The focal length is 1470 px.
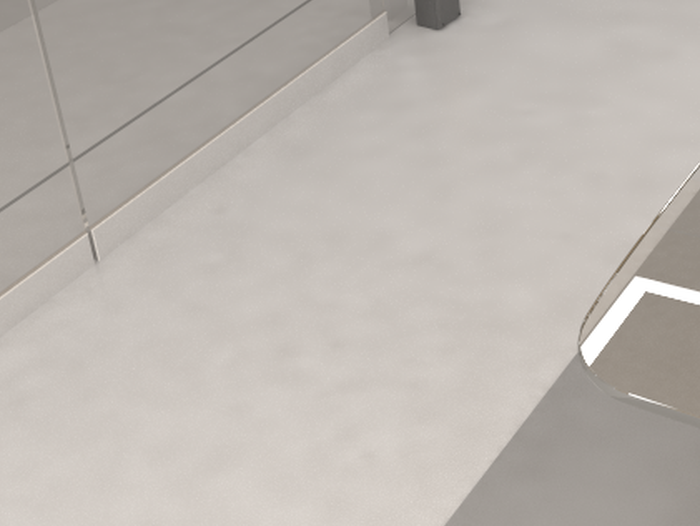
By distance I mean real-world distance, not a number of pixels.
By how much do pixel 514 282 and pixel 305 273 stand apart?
64 cm

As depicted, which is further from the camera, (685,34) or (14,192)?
(685,34)

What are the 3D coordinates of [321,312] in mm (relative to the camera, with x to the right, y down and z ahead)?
(-79, 140, 4337)

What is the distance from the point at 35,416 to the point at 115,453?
30 centimetres

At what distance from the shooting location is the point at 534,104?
5.24 meters

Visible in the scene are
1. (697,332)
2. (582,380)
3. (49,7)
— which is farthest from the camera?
(49,7)

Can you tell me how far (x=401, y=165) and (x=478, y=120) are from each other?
15.1 inches

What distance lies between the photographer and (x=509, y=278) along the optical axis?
436 cm

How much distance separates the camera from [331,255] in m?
4.58

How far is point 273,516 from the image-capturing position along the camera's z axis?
3662mm

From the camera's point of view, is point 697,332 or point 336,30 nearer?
point 697,332

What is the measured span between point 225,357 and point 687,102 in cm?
197

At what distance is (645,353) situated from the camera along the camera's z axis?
2.84m

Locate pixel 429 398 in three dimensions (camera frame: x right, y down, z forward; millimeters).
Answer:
(214, 358, 3953)

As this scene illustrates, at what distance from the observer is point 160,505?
12.3 ft

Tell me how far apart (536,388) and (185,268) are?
1.25 m

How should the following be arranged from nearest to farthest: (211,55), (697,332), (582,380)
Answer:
(697,332)
(582,380)
(211,55)

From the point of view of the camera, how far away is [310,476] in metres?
3.76

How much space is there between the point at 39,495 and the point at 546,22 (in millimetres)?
2921

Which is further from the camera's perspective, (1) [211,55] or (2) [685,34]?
(2) [685,34]

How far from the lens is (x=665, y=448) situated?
3665 mm

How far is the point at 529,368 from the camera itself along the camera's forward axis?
4003 mm

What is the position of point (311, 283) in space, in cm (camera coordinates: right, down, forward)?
(-11, 6, 446)
